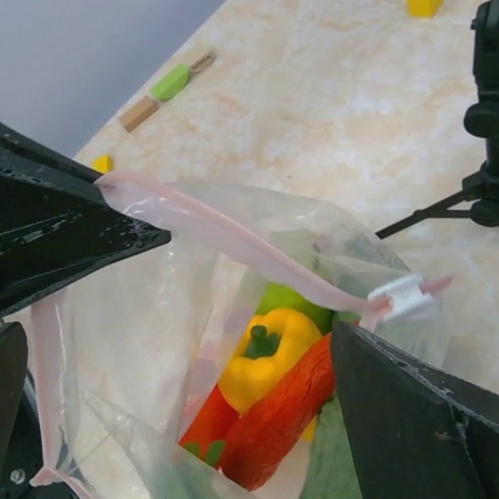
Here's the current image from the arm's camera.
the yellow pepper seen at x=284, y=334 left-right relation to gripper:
right
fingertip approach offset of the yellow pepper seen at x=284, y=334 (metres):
0.10
